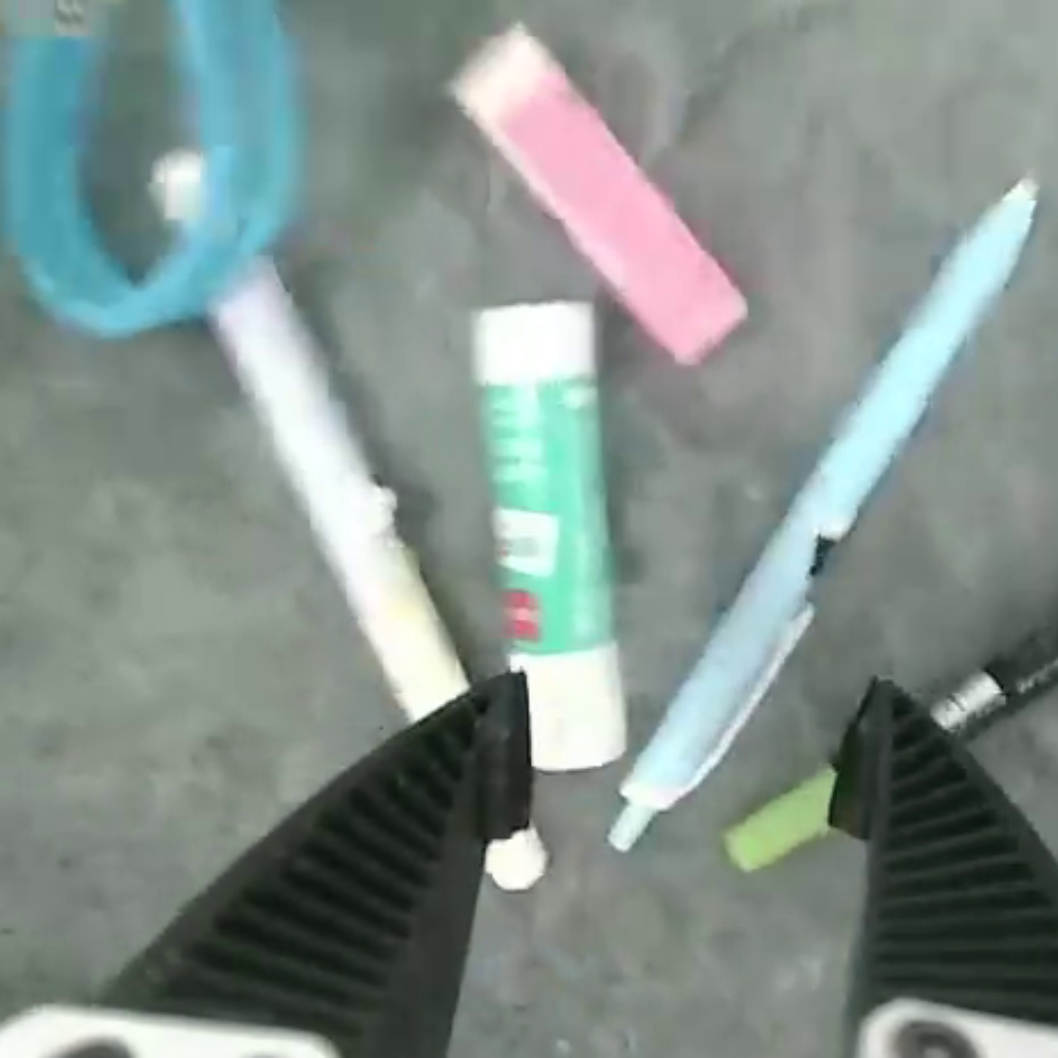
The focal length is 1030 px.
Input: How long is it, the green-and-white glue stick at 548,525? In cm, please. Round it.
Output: 8 cm
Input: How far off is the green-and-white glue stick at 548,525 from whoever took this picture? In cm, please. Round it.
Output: 18 cm
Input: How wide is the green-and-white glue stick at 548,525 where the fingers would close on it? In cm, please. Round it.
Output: 2 cm
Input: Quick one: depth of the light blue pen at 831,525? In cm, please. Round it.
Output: 20 cm
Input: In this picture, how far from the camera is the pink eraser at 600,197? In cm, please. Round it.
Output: 18 cm
